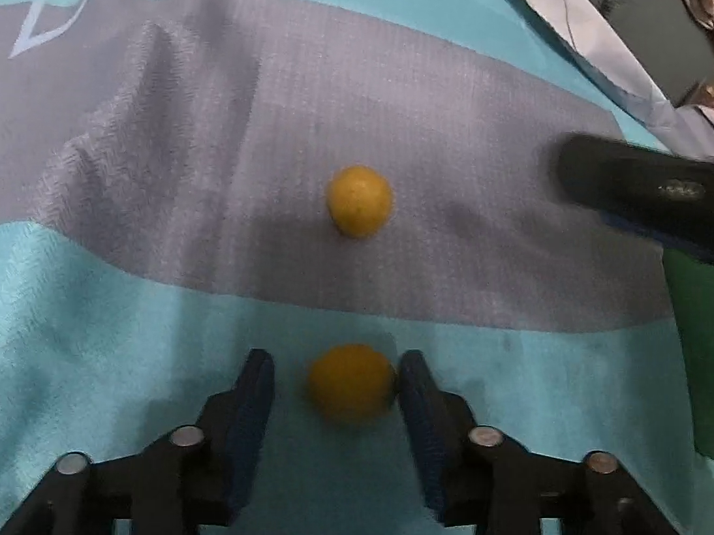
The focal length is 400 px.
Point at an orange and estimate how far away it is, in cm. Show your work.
Location: (352, 380)
Opposite edges: (351, 344), (351, 422)
Size in pixels = 422 - 344 = 78 px
Real size: about 2.4 cm
Depth = focal length * real size / size in pixels = 400 * 2.4 / 78 = 12.3 cm
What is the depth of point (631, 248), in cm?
18.7
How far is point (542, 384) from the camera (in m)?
0.154
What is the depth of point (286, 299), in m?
0.140
